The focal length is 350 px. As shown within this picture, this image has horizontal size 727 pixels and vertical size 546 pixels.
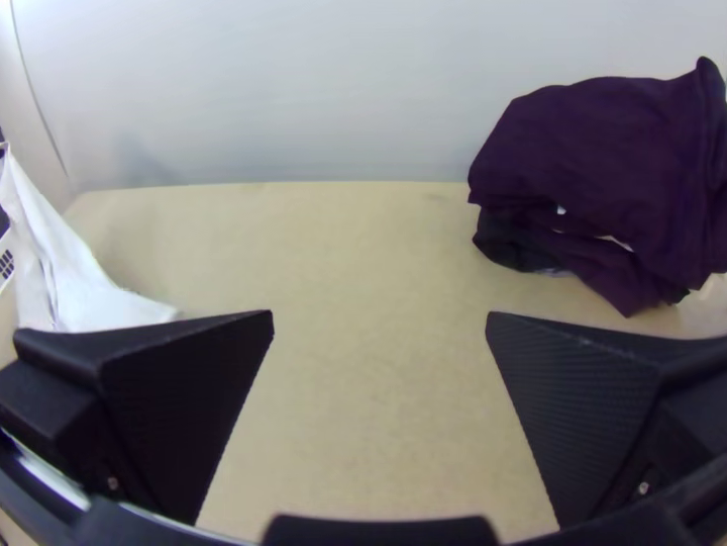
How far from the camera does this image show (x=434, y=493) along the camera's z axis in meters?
0.232

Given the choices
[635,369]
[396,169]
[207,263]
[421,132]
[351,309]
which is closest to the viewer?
[635,369]

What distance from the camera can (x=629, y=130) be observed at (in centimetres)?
22.6

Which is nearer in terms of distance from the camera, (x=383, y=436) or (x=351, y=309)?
(x=383, y=436)

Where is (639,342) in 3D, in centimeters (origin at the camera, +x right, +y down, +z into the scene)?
(5.2, 1.5, 5.0)

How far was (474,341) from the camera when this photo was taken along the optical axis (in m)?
0.322

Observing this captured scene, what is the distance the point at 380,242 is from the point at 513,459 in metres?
0.295

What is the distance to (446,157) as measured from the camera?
59.6 cm

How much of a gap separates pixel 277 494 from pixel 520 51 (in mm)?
645

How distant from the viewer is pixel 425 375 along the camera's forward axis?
307 mm

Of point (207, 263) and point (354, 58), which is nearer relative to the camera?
point (207, 263)

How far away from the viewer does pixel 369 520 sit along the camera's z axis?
224 mm

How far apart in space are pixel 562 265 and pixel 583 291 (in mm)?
40

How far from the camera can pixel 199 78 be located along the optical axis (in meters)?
0.560

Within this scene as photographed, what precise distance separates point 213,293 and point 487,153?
1.174ft

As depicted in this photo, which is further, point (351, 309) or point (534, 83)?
point (534, 83)

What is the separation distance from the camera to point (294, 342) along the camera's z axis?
1.144 ft

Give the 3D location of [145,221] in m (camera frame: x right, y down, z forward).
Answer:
(-0.403, -0.082, 0.545)

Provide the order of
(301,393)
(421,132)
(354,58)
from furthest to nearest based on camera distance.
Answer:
(421,132), (354,58), (301,393)

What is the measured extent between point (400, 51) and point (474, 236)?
1.072ft

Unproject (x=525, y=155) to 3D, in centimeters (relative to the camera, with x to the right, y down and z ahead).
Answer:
(15.3, -10.8, 28.8)

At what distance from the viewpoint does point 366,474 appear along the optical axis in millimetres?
252

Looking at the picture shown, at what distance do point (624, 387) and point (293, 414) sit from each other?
29.3 cm
